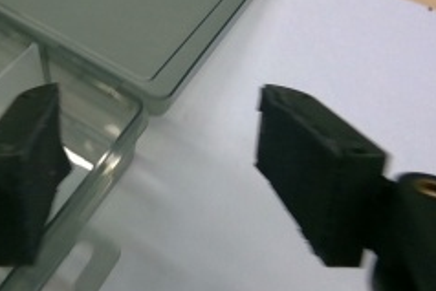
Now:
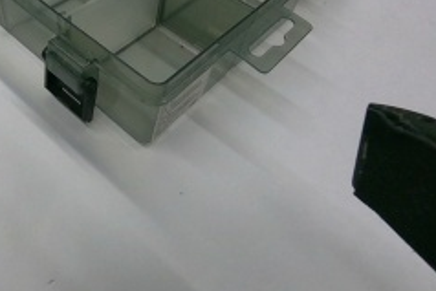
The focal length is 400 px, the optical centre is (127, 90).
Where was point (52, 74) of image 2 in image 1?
out of view
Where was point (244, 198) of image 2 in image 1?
out of view
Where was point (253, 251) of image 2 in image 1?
out of view
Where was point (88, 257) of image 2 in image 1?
out of view
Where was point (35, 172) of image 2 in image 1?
out of view
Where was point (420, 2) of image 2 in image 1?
[309, 87]
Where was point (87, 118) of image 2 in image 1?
out of view
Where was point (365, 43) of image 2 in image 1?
[235, 178]
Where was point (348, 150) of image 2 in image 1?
out of view
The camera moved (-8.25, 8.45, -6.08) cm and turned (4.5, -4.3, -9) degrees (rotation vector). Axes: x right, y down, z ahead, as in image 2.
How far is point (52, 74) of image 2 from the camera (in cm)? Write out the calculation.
Match in image 1: out of view, so can't triangulate
Depth ≈ 16.8 cm
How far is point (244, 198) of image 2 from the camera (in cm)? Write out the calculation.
Match in image 1: out of view, so can't triangulate
Depth ≈ 15.7 cm
